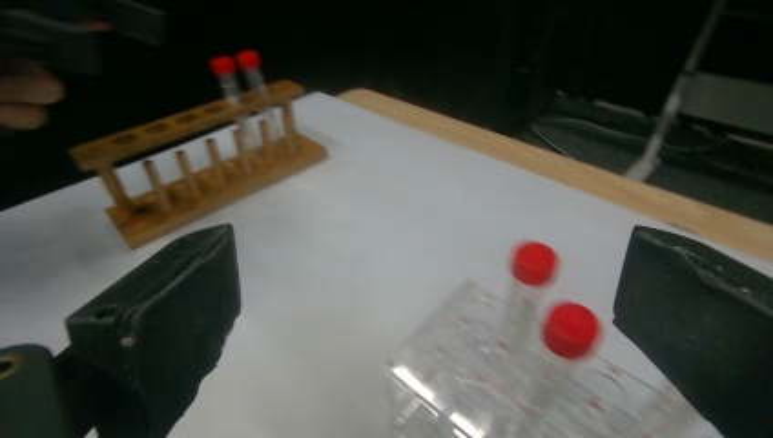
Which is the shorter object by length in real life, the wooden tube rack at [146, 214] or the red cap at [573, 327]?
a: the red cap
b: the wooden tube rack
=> a: the red cap
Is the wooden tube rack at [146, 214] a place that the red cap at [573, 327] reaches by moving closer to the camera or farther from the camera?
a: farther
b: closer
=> a: farther
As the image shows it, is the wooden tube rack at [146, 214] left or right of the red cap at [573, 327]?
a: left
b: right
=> a: left
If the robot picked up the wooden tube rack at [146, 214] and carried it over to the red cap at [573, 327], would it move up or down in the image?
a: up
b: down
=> b: down
